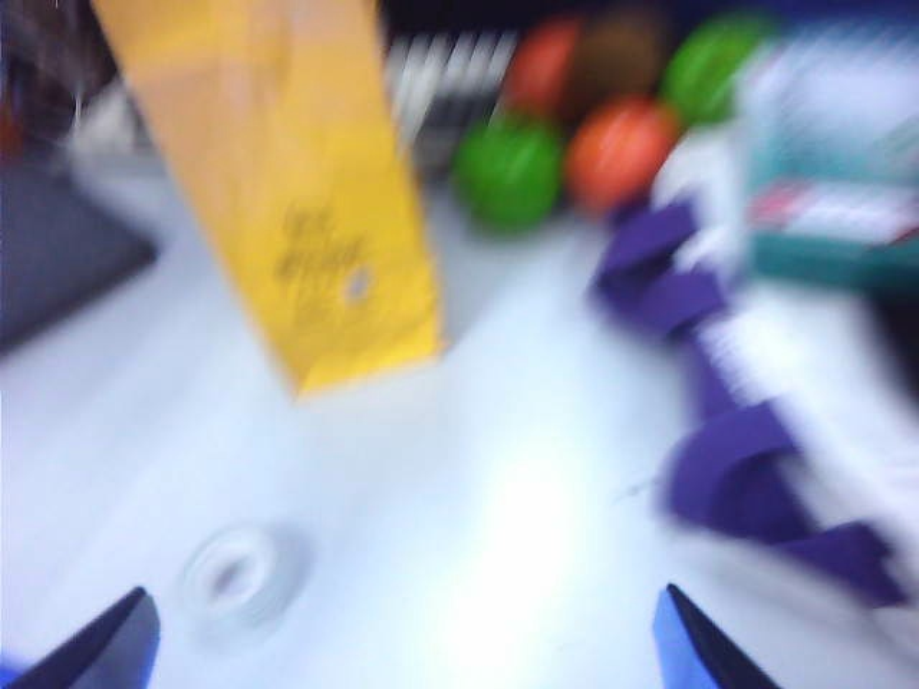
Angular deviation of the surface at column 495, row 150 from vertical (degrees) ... 76
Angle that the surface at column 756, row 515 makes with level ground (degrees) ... 33
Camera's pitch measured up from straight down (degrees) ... 47
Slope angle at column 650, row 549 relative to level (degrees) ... 0
